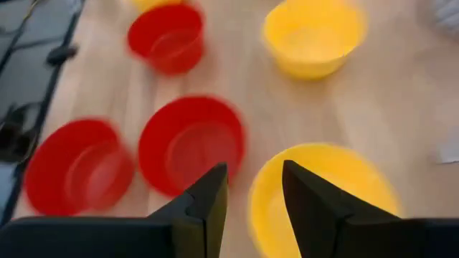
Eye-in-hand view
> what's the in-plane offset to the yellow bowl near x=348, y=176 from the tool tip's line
10.0cm to the right and 6.1cm down
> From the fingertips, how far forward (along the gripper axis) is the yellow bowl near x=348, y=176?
about 9.1cm
